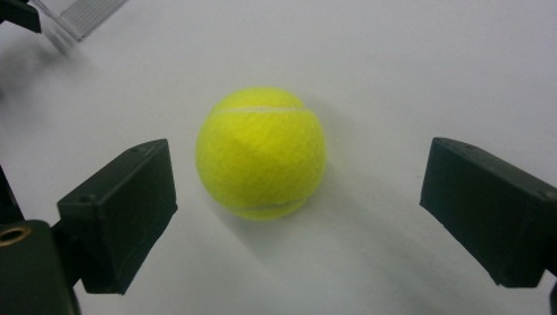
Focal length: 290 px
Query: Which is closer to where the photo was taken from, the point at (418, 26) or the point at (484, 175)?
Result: the point at (484, 175)
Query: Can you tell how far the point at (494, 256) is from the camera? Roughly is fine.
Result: ~70 millimetres
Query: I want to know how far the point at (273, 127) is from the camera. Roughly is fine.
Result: ~117 millimetres
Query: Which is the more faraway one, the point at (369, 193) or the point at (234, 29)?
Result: the point at (234, 29)
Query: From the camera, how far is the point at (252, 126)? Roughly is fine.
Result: ~117 millimetres
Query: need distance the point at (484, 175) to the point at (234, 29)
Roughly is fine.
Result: ~238 millimetres
